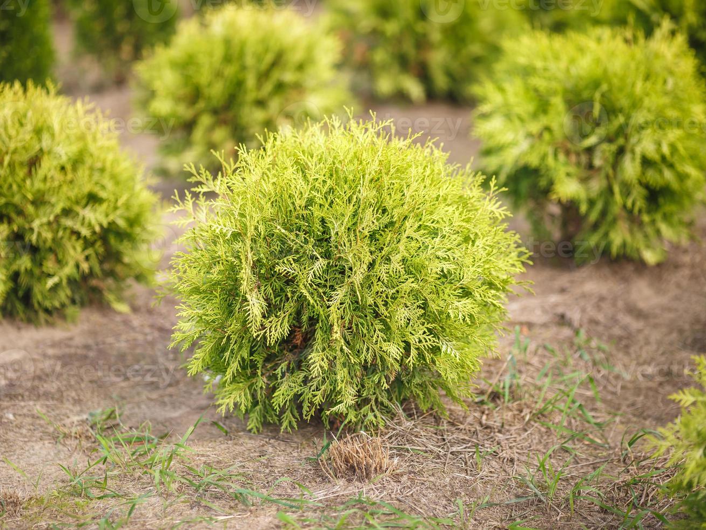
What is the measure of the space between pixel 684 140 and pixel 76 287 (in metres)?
4.88

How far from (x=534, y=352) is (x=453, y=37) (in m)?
5.33

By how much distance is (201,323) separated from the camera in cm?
326

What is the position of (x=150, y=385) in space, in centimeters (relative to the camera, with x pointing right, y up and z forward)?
(-132, -78, 417)

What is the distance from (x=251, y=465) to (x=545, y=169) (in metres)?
3.49

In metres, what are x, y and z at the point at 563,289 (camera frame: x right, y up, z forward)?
(1.78, -0.21, 5.50)

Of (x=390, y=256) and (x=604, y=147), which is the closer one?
(x=390, y=256)

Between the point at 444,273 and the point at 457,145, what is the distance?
4.99 m

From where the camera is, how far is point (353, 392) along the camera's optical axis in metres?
3.17

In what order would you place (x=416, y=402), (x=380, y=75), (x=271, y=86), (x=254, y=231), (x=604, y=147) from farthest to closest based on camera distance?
(x=380, y=75)
(x=271, y=86)
(x=604, y=147)
(x=416, y=402)
(x=254, y=231)

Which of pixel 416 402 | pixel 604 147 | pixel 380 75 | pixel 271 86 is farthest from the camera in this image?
pixel 380 75

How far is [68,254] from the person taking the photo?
14.7 feet

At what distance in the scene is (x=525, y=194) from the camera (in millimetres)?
5584

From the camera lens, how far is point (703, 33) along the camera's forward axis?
6.55 m

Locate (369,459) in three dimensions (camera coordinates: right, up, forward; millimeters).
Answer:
(81, -944, 3136)

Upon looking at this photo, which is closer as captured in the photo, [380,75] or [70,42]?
[380,75]

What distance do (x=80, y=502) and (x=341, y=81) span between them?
19.6 feet

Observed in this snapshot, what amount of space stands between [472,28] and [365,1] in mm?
1440

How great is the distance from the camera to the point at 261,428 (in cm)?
346

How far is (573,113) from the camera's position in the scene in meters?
5.35

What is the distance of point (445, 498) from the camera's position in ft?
10.1

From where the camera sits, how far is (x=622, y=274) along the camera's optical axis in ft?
18.7

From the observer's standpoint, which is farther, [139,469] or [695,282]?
[695,282]
